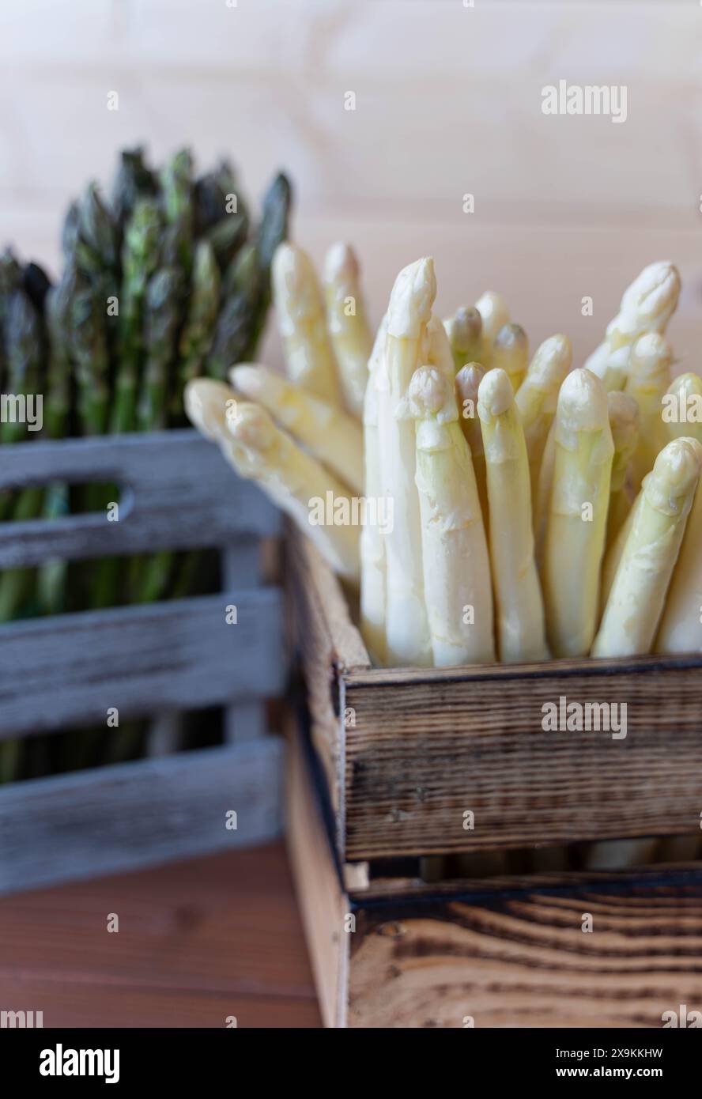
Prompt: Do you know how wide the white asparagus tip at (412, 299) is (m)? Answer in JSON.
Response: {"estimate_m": 0.015}

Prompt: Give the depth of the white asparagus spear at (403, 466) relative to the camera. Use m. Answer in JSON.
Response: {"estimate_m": 0.505}

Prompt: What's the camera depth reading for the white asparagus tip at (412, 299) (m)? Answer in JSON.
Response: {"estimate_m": 0.490}

